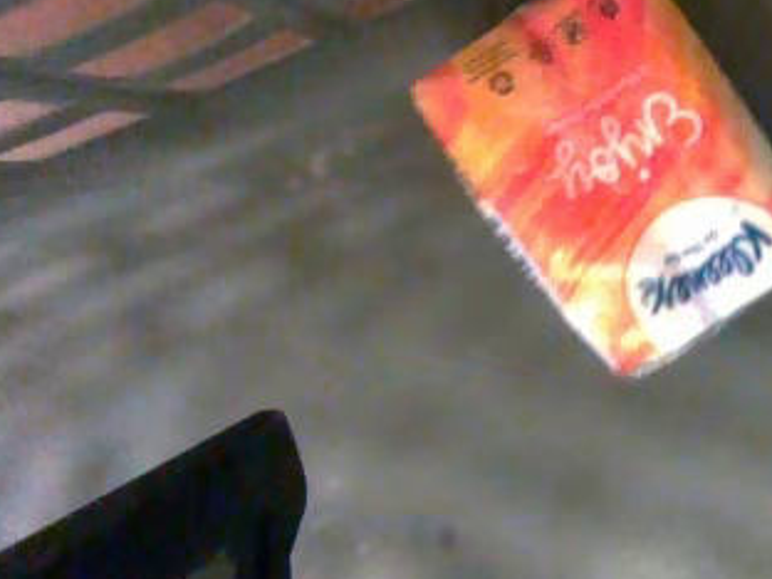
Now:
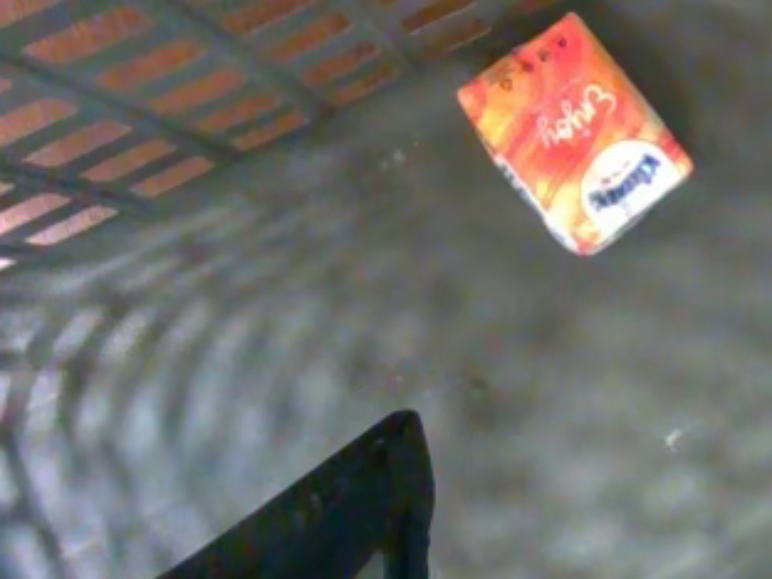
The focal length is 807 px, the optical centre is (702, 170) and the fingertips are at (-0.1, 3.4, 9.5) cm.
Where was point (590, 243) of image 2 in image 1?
[638, 359]
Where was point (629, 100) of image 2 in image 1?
[725, 124]
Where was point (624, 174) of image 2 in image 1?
[705, 253]
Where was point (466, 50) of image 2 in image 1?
out of view
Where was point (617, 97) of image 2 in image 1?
[703, 118]
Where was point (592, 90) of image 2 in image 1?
[659, 101]
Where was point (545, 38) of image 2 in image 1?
out of view
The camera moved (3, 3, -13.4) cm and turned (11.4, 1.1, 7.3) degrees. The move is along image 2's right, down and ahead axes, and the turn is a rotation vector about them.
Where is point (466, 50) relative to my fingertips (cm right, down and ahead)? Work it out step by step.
Match in image 1: out of view, so can't triangulate
Estimated depth: about 29.8 cm
Right of the camera = (x - centre x) * depth / focal length = (466 - 702) * 29.8 / 807 = -8.7 cm
Down from the camera = (y - centre y) * depth / focal length = (50 - 170) * 29.8 / 807 = -4.4 cm
From the fingertips = (right, down, depth) - fingertips = (-8.7, -4.4, 29.8) - (-0.1, 3.4, 9.5) = (-8.6, -7.8, 20.3) cm
If I closed now, would that point be between the fingertips? no
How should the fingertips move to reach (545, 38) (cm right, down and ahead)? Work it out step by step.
Match in image 1: out of view, so can't triangulate
Estimated depth: about 28.6 cm
Right of the camera = (x - centre x) * depth / focal length = (545 - 702) * 28.6 / 807 = -5.6 cm
Down from the camera = (y - centre y) * depth / focal length = (38 - 170) * 28.6 / 807 = -4.7 cm
From the fingertips = (right, down, depth) - fingertips = (-5.6, -4.7, 28.6) - (-0.1, 3.4, 9.5) = (-5.5, -8.1, 19.1) cm
If I closed now, would that point be between the fingertips? no
